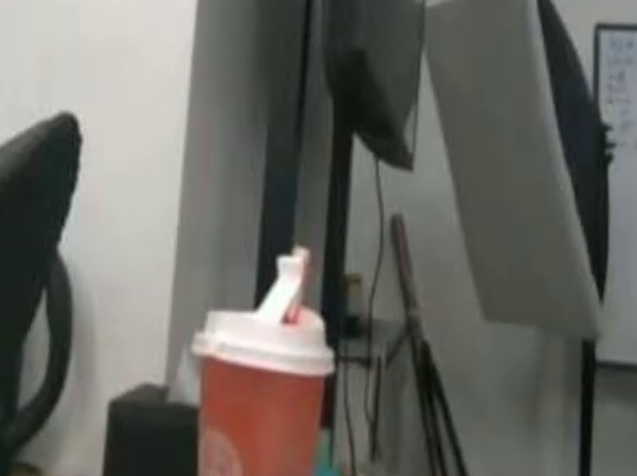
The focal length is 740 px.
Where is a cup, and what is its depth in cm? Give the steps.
Location: (265, 366)
Edge pixels: (199, 469), (313, 467)
Apparent size = √((313 − 199)² + (469 − 467)²) = 114 px
Actual size ≈ 6.7 cm
Depth = focal length × actual size ÷ apparent size = 740 × 6.7 ÷ 114 = 43.5 cm
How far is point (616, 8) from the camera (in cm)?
300.2
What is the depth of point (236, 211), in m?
1.065
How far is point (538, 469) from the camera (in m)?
3.015
